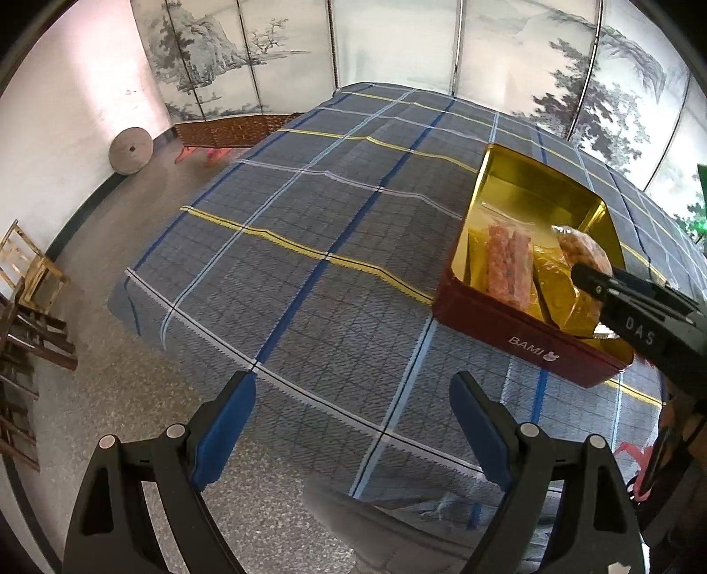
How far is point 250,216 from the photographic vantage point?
26.9 cm

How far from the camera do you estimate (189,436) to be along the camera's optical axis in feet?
0.209

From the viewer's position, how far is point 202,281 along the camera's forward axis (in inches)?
8.96

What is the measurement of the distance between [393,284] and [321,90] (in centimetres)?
123.5

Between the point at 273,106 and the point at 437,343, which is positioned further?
the point at 273,106

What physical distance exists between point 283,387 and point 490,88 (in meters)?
1.163

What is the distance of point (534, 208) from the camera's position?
0.268m

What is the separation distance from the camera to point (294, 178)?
301 millimetres

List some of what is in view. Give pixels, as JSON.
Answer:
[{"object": "round stone", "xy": [131, 150]}]

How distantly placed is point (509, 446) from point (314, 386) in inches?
5.26

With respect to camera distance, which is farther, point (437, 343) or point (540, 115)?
point (540, 115)

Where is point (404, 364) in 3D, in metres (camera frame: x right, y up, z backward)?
(0.036, -0.044, -0.180)

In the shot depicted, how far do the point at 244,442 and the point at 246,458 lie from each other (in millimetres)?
51

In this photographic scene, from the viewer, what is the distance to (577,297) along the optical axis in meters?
0.172

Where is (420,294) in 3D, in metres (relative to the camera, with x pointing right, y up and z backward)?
(0.053, 0.005, -0.210)

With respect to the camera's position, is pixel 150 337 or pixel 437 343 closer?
pixel 437 343

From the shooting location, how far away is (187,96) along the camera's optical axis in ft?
3.794

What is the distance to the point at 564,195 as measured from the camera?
0.250m
